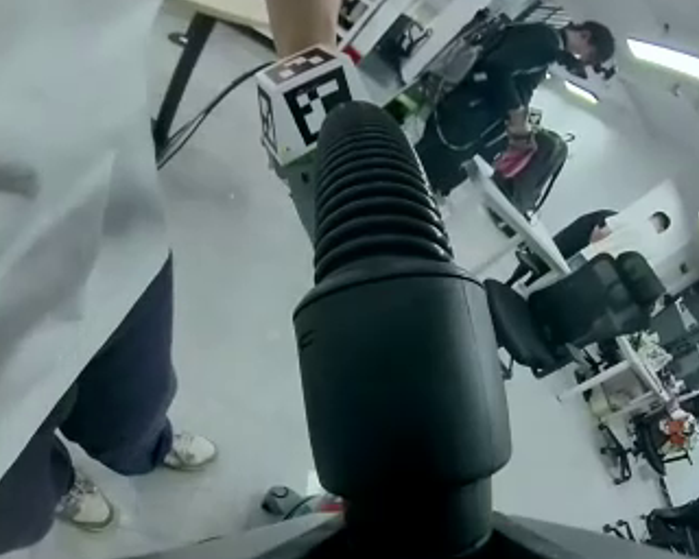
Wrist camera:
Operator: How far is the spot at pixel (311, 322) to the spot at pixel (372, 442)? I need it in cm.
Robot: approx. 3.8 cm
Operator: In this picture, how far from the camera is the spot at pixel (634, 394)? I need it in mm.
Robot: approx. 2608 mm
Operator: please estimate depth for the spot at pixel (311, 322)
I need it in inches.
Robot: approx. 3.7 in
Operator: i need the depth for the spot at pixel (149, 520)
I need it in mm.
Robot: approx. 628 mm
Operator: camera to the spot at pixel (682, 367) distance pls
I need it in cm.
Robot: approx. 308.5 cm
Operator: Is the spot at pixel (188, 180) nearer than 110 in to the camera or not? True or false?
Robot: true
